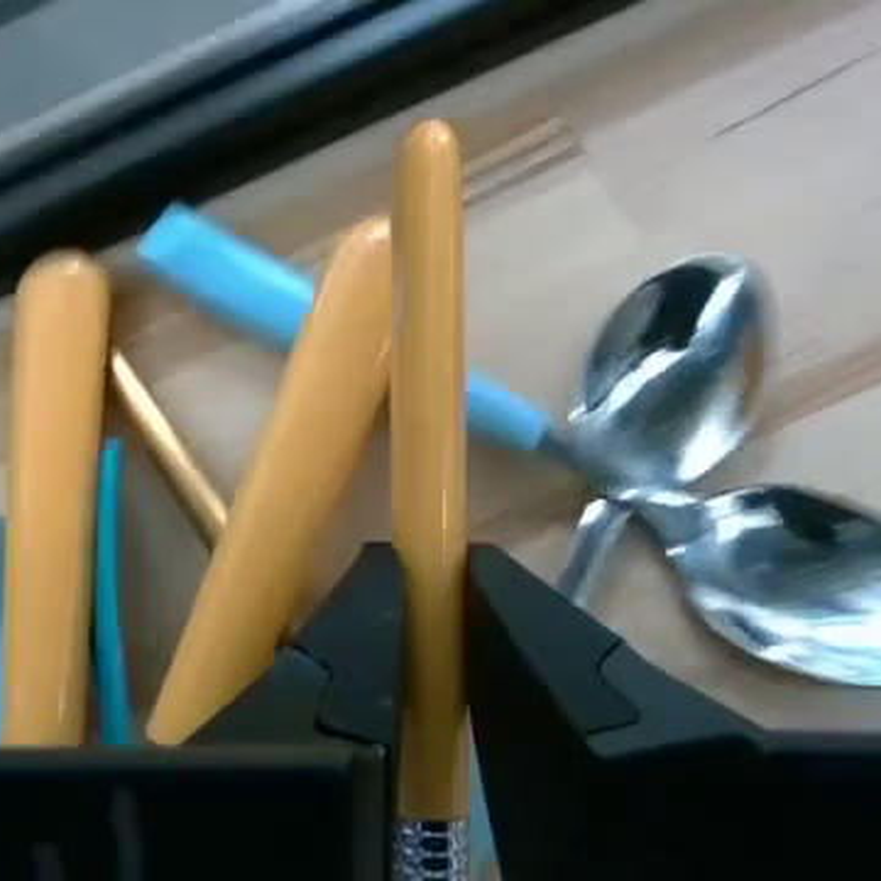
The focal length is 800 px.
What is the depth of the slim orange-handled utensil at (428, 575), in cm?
10.5
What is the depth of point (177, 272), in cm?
15.2
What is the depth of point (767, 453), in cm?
13.2
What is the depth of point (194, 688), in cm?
11.9
